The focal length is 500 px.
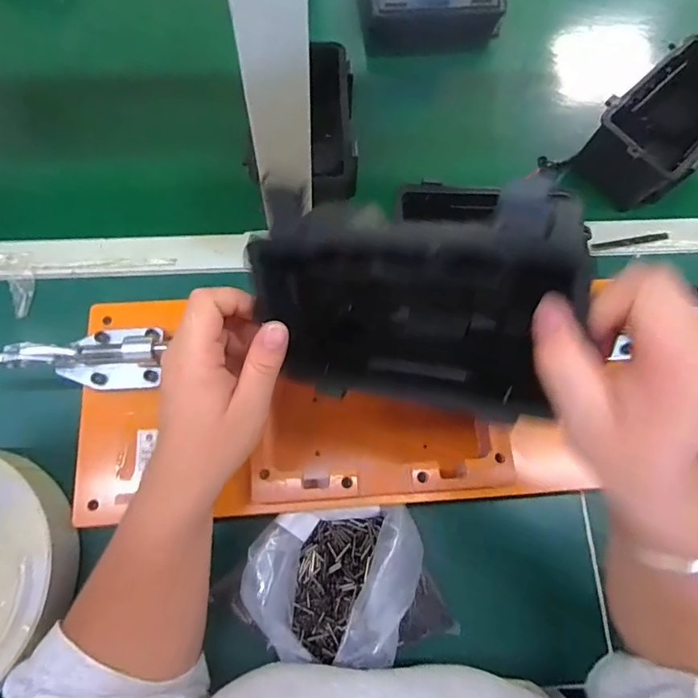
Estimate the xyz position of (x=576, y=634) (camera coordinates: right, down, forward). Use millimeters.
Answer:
(184, 231, 404)

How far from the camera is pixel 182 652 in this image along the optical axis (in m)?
0.349

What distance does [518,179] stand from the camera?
552mm

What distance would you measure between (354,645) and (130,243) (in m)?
0.440

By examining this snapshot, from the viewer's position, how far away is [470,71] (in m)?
0.640

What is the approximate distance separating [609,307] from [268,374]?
17.8 cm

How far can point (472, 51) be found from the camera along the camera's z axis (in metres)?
0.645

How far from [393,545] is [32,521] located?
11.22 inches

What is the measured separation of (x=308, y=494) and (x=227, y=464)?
0.280 ft

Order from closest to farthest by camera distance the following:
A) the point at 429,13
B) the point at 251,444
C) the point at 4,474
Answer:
the point at 251,444 < the point at 4,474 < the point at 429,13

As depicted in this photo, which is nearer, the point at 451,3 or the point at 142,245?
the point at 142,245

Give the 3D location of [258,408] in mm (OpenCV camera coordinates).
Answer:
(-53, 35, 292)

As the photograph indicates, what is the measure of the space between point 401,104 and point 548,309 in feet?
1.610

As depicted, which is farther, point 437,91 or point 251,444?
point 437,91

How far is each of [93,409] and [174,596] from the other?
0.159 metres

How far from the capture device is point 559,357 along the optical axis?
0.731 feet

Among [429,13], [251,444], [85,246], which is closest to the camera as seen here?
[251,444]

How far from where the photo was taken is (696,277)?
53.3 cm

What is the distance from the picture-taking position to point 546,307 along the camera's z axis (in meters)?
0.229

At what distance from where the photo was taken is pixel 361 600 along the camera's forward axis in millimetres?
399

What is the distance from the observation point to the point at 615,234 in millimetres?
553

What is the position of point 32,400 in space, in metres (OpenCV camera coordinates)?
(-0.308, 0.050, 0.485)

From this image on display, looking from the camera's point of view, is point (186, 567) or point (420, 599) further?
point (420, 599)
